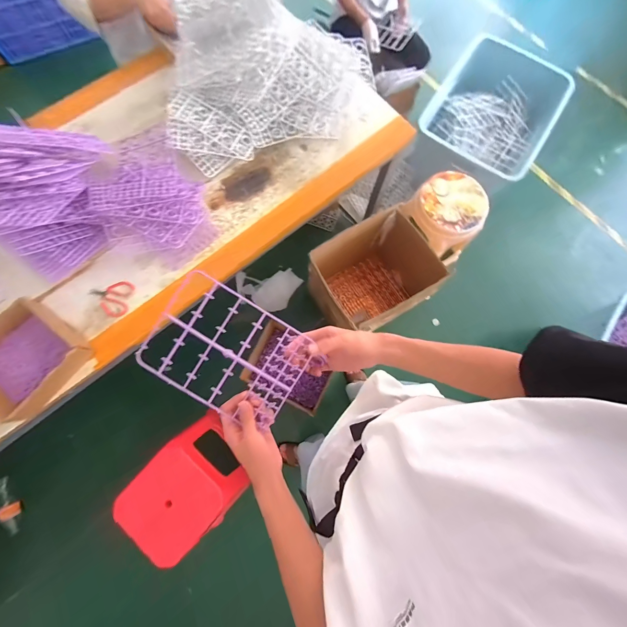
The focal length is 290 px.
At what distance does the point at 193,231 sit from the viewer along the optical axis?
0.763 meters

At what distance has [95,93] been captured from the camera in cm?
102.7

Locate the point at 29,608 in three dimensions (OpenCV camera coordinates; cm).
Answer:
(-115.4, 120.1, 117.4)

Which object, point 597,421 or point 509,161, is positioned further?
point 509,161

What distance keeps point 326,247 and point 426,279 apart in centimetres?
46.2

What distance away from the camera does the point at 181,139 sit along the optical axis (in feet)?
2.500

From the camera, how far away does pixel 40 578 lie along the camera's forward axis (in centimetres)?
122.7

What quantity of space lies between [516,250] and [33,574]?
2731 millimetres

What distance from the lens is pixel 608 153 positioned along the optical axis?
1437 mm

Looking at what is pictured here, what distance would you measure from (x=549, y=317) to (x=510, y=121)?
3.360 ft

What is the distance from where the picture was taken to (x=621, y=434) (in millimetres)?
214

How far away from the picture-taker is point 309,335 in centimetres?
46.1

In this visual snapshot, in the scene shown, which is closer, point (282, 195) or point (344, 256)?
point (282, 195)

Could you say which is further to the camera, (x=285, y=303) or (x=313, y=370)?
(x=285, y=303)

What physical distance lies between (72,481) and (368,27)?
247.7cm

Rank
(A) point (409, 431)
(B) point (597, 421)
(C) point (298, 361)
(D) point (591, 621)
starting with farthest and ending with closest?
(C) point (298, 361) → (A) point (409, 431) → (B) point (597, 421) → (D) point (591, 621)

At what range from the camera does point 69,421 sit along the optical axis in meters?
1.384

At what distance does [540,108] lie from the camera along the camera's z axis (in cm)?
127.9

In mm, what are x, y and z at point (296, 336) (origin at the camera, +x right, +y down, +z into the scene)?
(-26, 36, 452)

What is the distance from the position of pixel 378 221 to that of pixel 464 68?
95.7 centimetres

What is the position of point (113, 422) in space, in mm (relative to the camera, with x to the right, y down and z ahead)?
(-1079, 587, 1557)

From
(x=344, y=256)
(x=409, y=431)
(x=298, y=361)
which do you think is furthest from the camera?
(x=344, y=256)

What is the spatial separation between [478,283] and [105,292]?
73.75 inches
